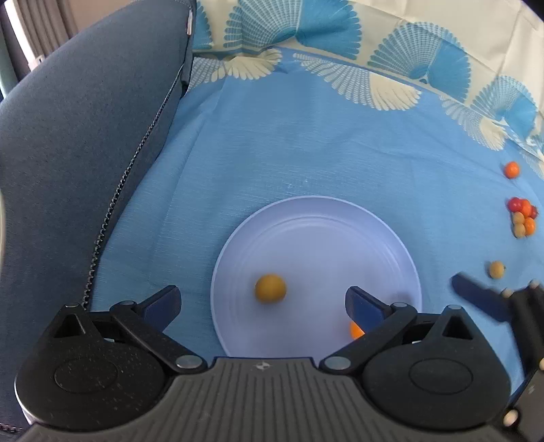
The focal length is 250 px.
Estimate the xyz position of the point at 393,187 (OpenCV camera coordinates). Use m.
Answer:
(0.167, -0.051, 0.296)

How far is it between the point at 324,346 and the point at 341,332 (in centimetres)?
2.0

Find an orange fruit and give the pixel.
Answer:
(355,330)

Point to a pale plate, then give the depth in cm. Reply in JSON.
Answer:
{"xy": [305, 218], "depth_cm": 25.2}

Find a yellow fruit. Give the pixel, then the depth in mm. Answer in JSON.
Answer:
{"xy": [270, 288], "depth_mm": 210}

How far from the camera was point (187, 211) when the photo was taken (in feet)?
0.83

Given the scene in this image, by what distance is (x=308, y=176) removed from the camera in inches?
11.53

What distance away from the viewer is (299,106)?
350 millimetres

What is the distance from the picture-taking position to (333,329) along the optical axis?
0.689ft

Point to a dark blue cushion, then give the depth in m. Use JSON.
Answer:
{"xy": [85, 153], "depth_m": 0.176}

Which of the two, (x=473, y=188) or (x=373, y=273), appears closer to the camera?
(x=373, y=273)

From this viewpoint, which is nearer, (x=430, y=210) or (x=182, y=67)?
(x=430, y=210)

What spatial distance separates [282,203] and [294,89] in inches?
9.34

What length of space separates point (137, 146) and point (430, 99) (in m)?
0.53

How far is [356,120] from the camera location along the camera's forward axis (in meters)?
0.35

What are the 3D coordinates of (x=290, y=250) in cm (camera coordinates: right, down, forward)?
(2.5, 2.3, 24.0)

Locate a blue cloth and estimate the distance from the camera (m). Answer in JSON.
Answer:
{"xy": [305, 153], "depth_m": 0.309}

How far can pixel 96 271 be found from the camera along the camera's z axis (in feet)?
0.63

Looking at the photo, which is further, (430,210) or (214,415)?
(430,210)

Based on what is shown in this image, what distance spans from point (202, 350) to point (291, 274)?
107 millimetres

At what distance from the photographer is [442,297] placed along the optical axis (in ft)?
0.75

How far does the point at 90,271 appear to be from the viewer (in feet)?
0.61
